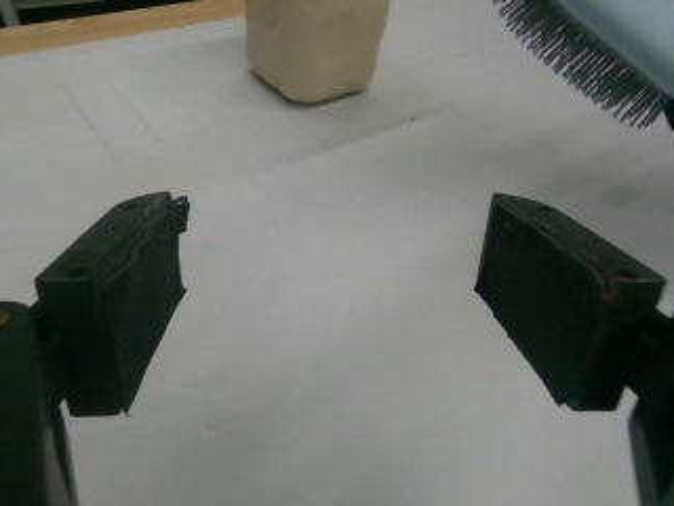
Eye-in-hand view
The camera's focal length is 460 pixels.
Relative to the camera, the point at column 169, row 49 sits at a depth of 0.37 m.
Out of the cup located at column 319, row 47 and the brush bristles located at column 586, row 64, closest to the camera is the brush bristles.
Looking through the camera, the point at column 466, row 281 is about 0.24 m away.
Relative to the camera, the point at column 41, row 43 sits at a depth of 0.38 m.
